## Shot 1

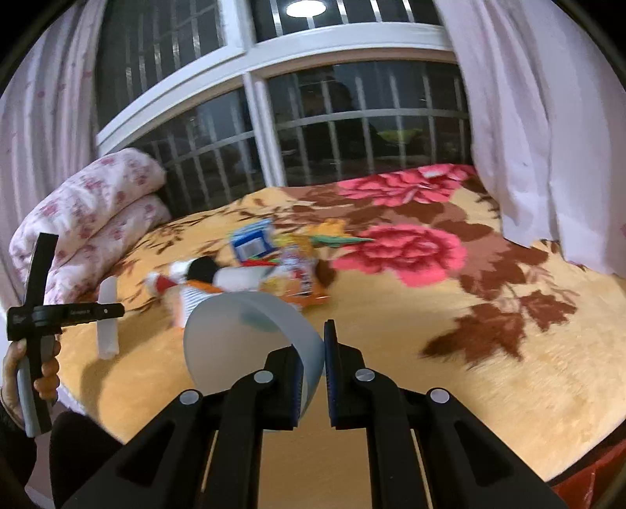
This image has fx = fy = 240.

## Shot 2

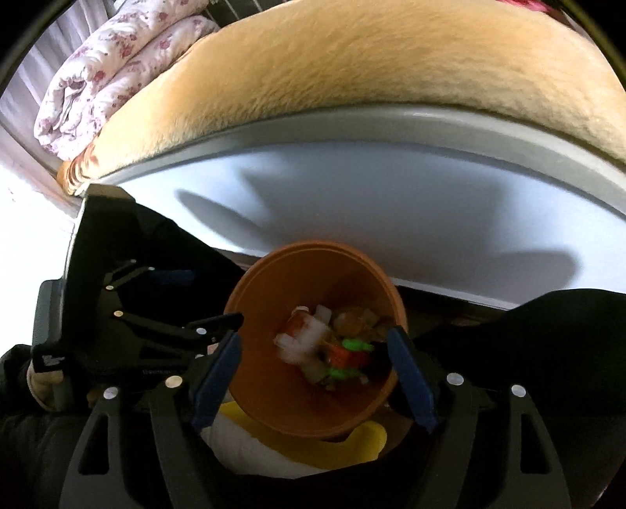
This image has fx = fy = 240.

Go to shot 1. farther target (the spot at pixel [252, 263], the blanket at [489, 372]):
The spot at pixel [252, 263]
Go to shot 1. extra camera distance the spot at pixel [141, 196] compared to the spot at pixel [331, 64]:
16.8 cm
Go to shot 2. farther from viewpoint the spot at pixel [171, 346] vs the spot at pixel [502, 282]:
The spot at pixel [502, 282]
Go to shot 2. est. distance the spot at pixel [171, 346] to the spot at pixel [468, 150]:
21.3 cm
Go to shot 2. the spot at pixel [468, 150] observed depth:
10.6 cm
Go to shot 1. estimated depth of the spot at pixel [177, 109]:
56.8 cm
